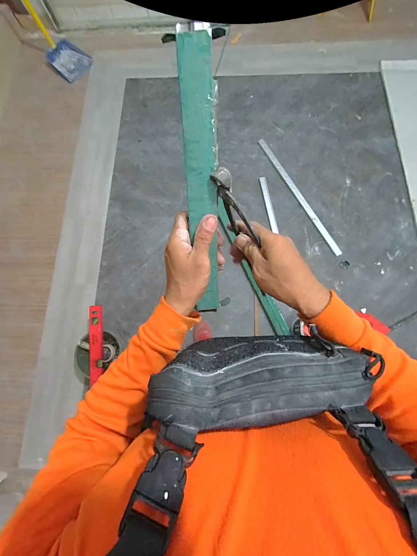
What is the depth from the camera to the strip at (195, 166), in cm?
30.7
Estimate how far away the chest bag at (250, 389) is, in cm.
24.9
